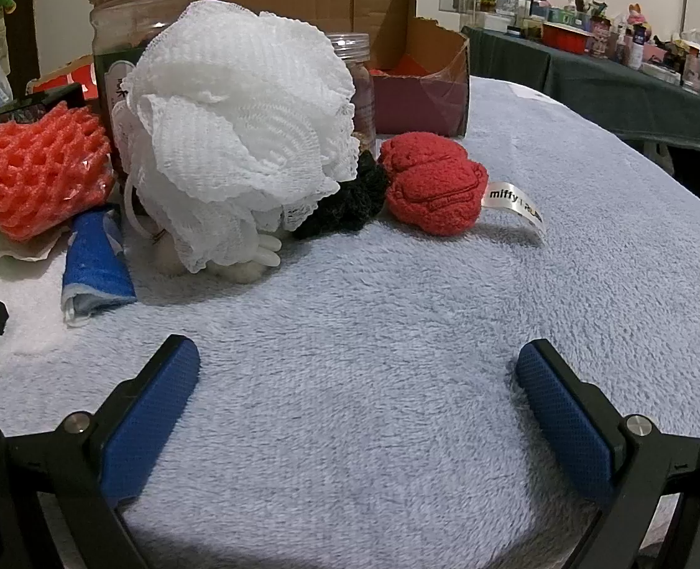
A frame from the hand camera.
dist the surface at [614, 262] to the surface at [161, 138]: 185 millimetres
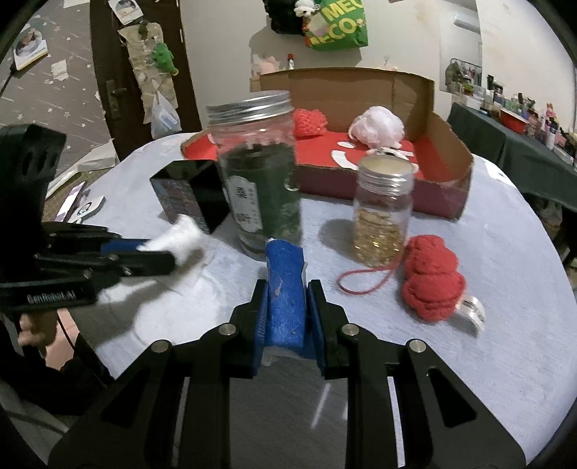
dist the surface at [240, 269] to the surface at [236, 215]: 47 millimetres
